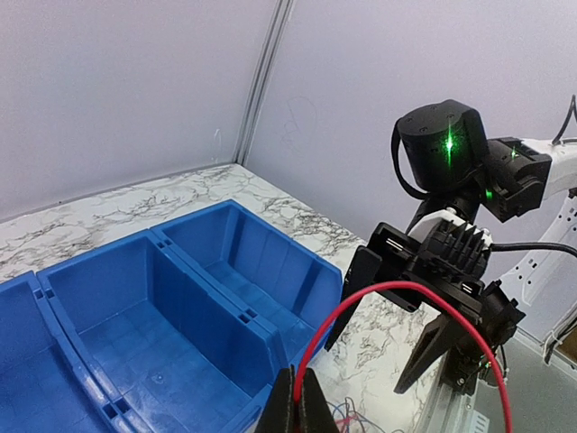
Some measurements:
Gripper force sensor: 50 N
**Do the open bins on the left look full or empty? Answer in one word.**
Empty

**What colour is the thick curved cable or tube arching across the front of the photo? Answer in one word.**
Red

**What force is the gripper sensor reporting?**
The gripper sensor is reporting a force of 50 N.

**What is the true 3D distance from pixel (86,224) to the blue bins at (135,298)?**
about 21.8 centimetres

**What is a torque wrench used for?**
A torque wrench is used to tighten a bolt or nut to a specific torque.

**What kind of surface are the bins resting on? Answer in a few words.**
A white marble-patterned tabletop

